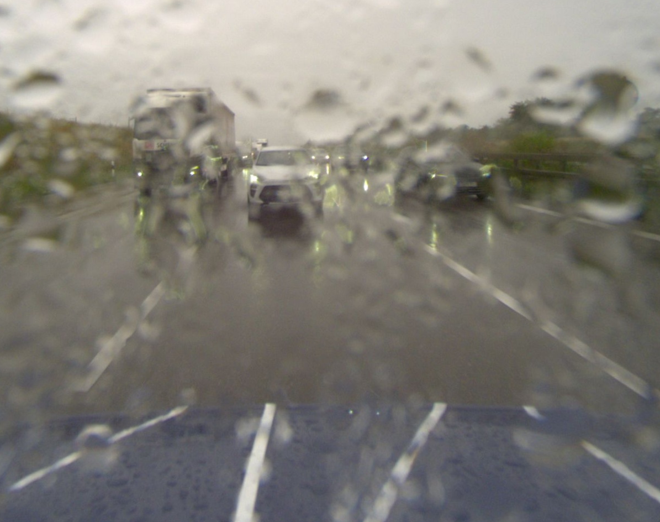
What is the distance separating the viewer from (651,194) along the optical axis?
10.2m

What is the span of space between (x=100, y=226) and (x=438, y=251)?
286 inches

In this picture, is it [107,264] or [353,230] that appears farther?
[353,230]

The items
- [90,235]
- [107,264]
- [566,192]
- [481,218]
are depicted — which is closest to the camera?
[107,264]

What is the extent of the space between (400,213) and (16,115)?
29.8 meters

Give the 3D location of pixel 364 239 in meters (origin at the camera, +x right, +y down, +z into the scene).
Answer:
(0.55, -0.42, 9.15)

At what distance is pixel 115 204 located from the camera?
49.6ft

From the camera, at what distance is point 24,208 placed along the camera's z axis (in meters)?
17.0

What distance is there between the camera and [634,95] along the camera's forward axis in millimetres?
12409

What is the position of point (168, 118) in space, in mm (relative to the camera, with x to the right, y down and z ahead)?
(-6295, -5357, 18123)

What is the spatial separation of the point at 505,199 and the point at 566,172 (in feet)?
7.56

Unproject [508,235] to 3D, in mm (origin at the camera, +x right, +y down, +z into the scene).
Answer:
(3085, -509, 9453)

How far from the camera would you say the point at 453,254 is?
805cm

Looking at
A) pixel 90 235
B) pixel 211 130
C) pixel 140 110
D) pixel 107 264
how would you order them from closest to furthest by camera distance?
pixel 107 264
pixel 90 235
pixel 140 110
pixel 211 130

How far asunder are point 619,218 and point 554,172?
555 cm

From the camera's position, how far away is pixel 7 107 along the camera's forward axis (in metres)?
28.6

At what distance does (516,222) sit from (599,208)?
181 cm

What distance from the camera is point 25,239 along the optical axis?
9.42m

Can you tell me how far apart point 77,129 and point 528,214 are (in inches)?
1445

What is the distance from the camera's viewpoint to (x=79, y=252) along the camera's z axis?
815cm

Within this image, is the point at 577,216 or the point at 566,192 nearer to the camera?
the point at 577,216

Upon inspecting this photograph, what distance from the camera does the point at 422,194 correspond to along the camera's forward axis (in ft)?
46.9

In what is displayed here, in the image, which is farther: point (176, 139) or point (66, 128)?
point (66, 128)
